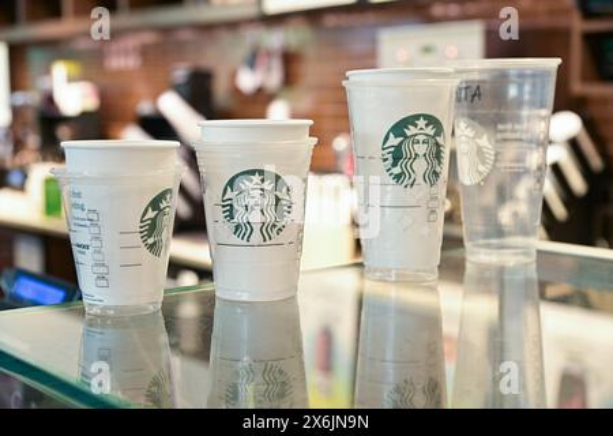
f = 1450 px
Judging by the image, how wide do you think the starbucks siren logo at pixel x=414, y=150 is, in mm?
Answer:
59 millimeters
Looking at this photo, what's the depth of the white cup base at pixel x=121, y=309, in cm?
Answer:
108.0 centimeters
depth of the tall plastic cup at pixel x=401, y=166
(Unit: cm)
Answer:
114.8 centimeters
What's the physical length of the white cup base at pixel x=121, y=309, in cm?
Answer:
5.6 centimeters
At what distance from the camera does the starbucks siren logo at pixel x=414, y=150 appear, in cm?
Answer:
115.1 centimeters
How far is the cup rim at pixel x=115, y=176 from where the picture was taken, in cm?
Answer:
106.4 centimeters
